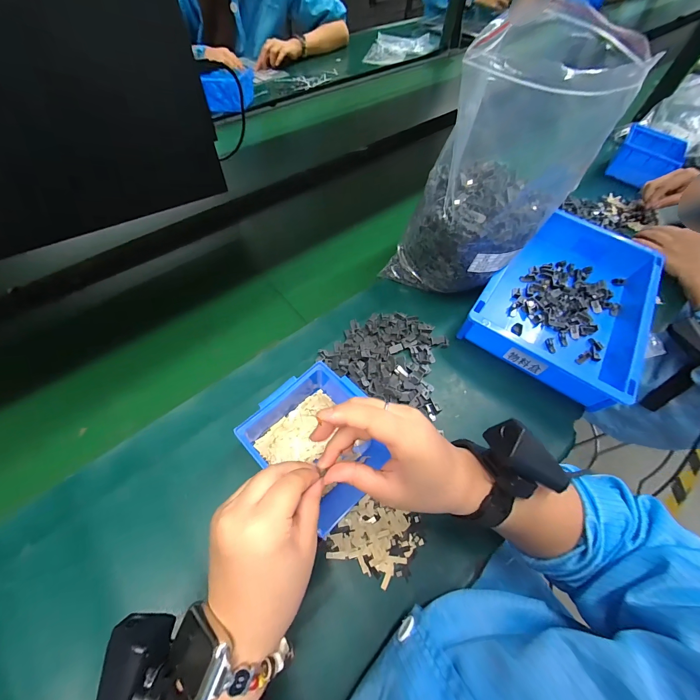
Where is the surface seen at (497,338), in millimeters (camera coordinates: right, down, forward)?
(205, -15, 429)

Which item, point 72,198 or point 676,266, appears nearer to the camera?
point 72,198

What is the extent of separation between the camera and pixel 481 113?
1.366ft

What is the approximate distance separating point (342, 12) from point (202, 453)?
1457 mm

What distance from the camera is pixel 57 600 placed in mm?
289

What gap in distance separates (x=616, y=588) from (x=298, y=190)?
723mm

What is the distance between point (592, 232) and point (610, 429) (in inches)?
20.63

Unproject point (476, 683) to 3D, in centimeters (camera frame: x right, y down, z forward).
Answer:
(7.9, 20.7, 19.3)

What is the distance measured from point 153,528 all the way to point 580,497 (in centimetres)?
41.0

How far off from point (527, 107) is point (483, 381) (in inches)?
13.62

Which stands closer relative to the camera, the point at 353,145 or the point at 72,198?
the point at 72,198

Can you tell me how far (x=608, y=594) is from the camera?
24.5cm

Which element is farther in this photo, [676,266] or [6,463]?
[676,266]

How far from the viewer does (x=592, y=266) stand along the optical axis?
20.60 inches

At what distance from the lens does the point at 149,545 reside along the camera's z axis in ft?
1.011

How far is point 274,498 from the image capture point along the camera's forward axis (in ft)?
0.663

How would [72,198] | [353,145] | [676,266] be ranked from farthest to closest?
[353,145] → [676,266] → [72,198]

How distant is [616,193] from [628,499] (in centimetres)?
70.6

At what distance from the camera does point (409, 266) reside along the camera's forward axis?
49.2cm

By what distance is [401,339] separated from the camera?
44.8 cm

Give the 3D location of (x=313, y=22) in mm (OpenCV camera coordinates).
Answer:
(-126, -1122, 1062)

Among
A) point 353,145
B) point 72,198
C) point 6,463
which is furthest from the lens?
point 353,145

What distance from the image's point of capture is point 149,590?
0.291 m
